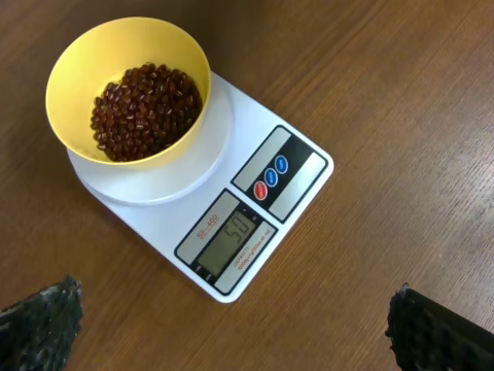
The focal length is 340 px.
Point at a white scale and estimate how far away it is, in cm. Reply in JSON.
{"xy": [213, 206], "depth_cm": 27.4}
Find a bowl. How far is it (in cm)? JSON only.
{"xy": [131, 41], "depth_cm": 26.6}
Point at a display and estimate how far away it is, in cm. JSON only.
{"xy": [234, 233], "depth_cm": 27.3}
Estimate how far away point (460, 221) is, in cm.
28.4
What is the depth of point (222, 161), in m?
0.283
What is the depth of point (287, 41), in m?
0.342
